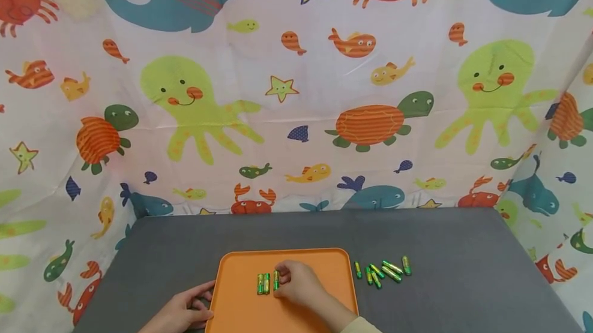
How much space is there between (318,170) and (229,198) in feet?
0.87

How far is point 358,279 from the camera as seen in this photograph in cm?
64.2

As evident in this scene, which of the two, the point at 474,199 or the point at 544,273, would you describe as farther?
the point at 474,199

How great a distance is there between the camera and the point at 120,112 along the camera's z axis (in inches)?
25.11

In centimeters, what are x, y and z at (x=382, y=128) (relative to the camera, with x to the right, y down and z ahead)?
(19.2, -9.5, 64.3)

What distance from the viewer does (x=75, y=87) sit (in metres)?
0.60

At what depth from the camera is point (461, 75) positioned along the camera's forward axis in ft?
1.84

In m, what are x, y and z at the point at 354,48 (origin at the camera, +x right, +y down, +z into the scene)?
(0.105, -0.238, 0.528)

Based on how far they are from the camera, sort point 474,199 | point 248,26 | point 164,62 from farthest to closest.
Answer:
point 474,199
point 164,62
point 248,26

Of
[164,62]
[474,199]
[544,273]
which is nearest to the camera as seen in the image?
[164,62]

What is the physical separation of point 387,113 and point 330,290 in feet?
1.45

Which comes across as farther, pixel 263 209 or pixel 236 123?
pixel 263 209

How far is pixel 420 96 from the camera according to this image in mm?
580

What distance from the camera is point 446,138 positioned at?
65.4cm

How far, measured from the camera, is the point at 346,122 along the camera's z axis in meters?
0.63

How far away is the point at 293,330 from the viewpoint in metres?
0.56

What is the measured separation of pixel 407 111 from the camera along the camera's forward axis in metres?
0.61

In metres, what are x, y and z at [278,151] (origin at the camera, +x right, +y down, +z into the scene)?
(-0.041, -0.038, 0.695)

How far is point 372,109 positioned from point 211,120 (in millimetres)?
347

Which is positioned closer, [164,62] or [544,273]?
[164,62]

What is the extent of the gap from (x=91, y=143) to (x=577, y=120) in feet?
3.48

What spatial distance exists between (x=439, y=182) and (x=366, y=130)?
0.908 ft

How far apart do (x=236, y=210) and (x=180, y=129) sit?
1.004ft
